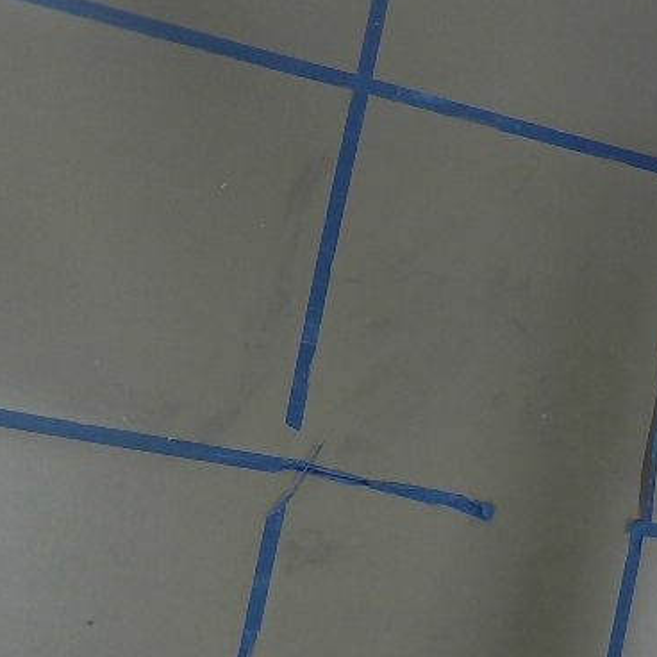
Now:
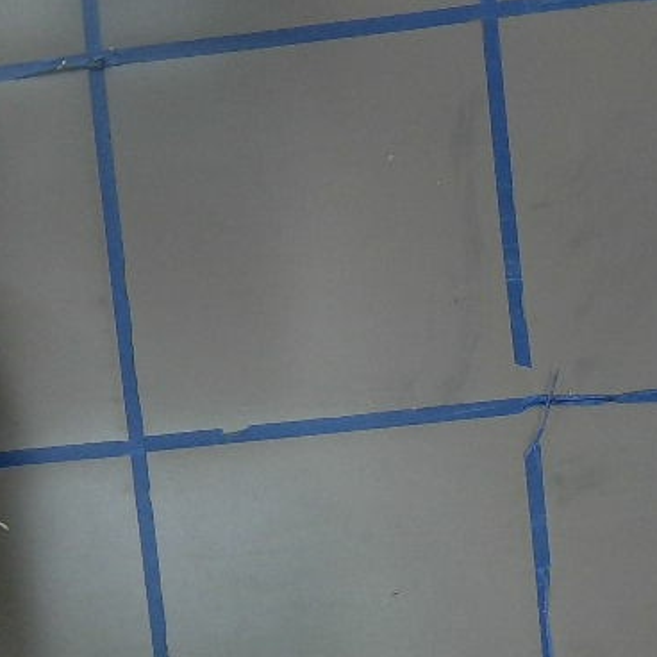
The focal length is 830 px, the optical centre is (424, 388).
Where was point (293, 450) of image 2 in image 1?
[25, 445]
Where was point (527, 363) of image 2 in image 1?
[296, 426]
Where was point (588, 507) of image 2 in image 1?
[313, 581]
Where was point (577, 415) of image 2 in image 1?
[330, 489]
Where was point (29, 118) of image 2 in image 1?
out of view
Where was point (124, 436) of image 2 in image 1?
out of view
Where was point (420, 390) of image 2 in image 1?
[182, 421]
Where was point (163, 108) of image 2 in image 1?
out of view
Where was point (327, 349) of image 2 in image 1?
[97, 351]
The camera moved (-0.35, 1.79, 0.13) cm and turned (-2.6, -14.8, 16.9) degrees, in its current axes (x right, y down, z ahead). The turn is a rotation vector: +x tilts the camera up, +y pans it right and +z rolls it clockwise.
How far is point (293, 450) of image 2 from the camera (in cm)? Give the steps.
Same point in image 1: (25, 445)
Lens distortion: small
Corrected for the turn = (25, 445) rotated by (2.6, 14.8, -16.9) degrees = (288, 479)
Parallax in y = 479 - 450 = 29 px
Pixels from centre = 479 - 388 = 91 px
Depth = (focal length · move down - pixels from centre · move ahead) / parallax = (830 · 1.79 - 91 · 0.13) / 29 = (1485.7 - 11.83) / 29 = 1473.87 / 29 = 50.8 cm
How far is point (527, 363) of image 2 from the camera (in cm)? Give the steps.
Same point in image 1: (296, 426)
Lens distortion: small
Corrected for the turn = (296, 426) rotated by (2.6, 14.8, -16.9) degrees = (520, 392)
Parallax in y = 392 - 363 = 29 px
Pixels from centre = 392 - 388 = 4 px
Depth = (focal length · move down - pixels from centre · move ahead) / parallax = (830 · 1.79 - 4 · 0.13) / 29 = (1485.7 - 0.52) / 29 = 1485.18 / 29 = 51.2 cm
